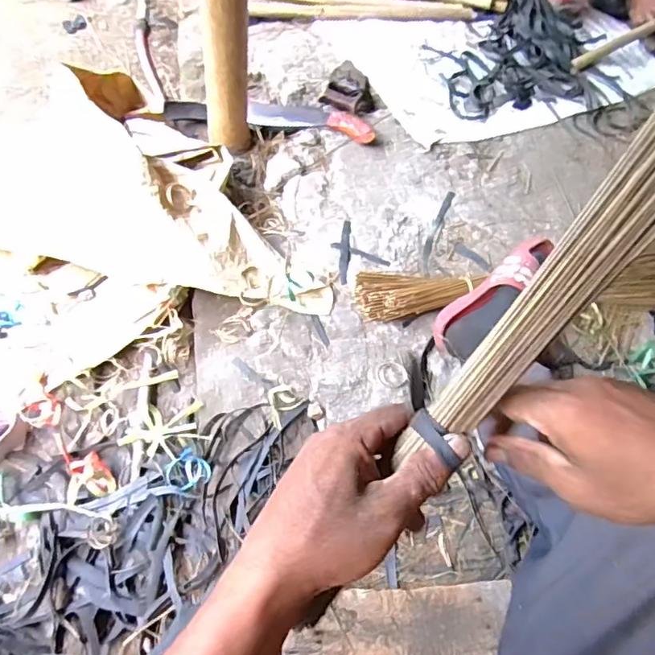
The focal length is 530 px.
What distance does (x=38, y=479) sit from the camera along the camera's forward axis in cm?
85.1

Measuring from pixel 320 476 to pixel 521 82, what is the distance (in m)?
1.275

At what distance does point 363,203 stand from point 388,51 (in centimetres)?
46.9

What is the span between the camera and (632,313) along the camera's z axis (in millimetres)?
968

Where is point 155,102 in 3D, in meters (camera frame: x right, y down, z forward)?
(-0.392, -0.516, 1.251)

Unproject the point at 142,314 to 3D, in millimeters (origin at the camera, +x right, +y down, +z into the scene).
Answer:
(-332, -23, 971)

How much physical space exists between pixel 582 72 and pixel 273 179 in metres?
0.842

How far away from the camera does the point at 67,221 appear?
0.988m

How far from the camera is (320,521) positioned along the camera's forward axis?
279 millimetres

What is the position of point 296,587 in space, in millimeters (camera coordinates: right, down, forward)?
(-16, 135, 271)

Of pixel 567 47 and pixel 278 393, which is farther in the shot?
pixel 567 47

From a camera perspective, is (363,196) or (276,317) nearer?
(276,317)

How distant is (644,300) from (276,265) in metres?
0.703

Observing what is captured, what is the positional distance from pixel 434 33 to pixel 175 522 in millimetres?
1252

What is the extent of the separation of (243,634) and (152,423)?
0.668m

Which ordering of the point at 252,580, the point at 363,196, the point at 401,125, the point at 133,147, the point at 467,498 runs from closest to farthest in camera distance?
1. the point at 252,580
2. the point at 467,498
3. the point at 133,147
4. the point at 363,196
5. the point at 401,125

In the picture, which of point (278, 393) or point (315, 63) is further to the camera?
point (315, 63)

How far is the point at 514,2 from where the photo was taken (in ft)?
4.340

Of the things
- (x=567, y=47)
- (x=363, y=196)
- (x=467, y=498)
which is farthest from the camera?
(x=567, y=47)

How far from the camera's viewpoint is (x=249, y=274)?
0.927m

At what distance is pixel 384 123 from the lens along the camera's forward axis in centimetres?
114.5

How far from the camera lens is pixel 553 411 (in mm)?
302

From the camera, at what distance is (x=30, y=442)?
87.5cm
